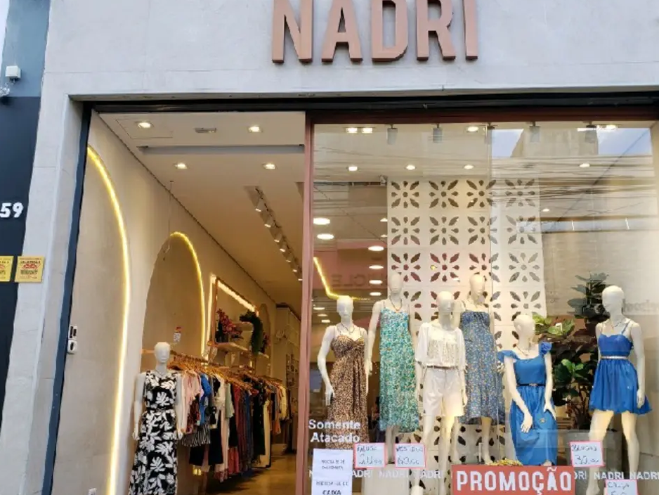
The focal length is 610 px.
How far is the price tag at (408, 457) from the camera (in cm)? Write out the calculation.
Edges: (394, 455), (425, 455)
Actual span ≈ 22.9 cm
Apparent span = 425 − 394 = 31 px
Depth = focal length × actual span ÷ apparent span = 610 × 22.9 ÷ 31 = 450.6 cm
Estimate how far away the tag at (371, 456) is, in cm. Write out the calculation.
Edges: (353, 456), (385, 456)
Actual span ≈ 23.9 cm
Apparent span = 385 − 353 = 32 px
Depth = focal length × actual span ÷ apparent span = 610 × 23.9 ÷ 32 = 455.6 cm
